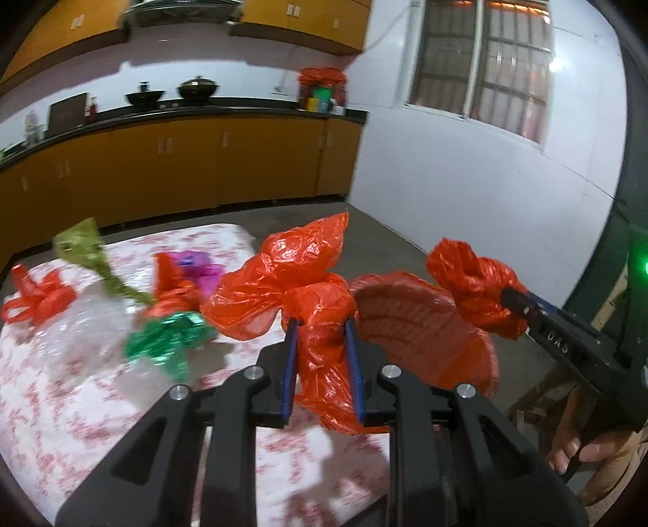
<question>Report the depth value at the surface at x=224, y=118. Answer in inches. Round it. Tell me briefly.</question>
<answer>Roughly 51 inches from the viewpoint.</answer>
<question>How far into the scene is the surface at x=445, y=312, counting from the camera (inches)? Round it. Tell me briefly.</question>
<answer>16 inches, roughly.</answer>
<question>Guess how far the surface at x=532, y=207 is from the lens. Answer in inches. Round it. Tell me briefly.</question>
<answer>Roughly 38 inches from the viewpoint.</answer>
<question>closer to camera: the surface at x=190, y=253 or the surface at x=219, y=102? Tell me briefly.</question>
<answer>The surface at x=190, y=253, it seems.</answer>
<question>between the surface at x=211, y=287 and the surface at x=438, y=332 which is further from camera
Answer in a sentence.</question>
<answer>The surface at x=438, y=332 is further away.</answer>
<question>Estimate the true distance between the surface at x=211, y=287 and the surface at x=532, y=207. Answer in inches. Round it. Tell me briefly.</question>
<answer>Straight line: 58 inches.</answer>
